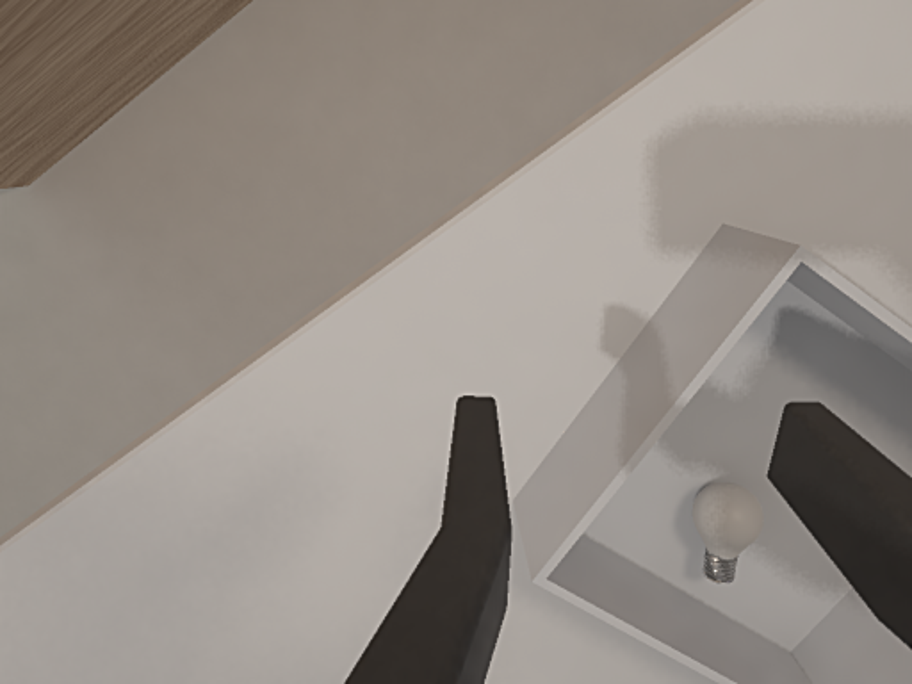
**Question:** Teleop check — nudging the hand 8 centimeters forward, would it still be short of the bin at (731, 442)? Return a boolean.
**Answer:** true

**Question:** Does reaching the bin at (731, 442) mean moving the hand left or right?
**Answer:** right

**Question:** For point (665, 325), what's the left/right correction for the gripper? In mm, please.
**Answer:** 45 millimeters to the right

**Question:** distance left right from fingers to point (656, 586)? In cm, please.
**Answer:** 5.2 centimeters to the right

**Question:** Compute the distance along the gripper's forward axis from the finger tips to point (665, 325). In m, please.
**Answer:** approximately 0.120 meters

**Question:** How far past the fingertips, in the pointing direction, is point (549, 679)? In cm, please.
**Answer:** approximately 11.5 centimeters

